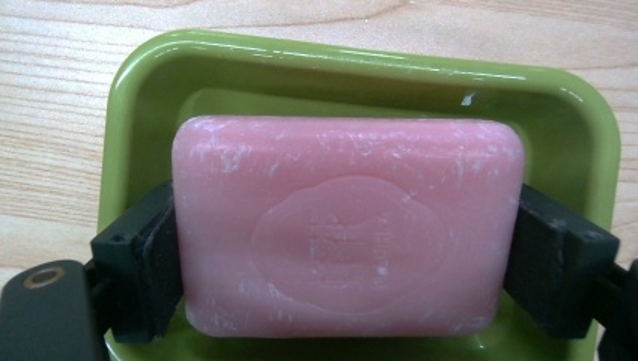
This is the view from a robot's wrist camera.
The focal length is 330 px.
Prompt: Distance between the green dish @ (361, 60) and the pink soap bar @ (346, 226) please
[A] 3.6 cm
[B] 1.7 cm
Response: [A] 3.6 cm

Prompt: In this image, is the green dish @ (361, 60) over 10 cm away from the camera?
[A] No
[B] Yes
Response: [A] No

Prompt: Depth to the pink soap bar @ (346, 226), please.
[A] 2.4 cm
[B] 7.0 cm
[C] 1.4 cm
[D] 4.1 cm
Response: [B] 7.0 cm

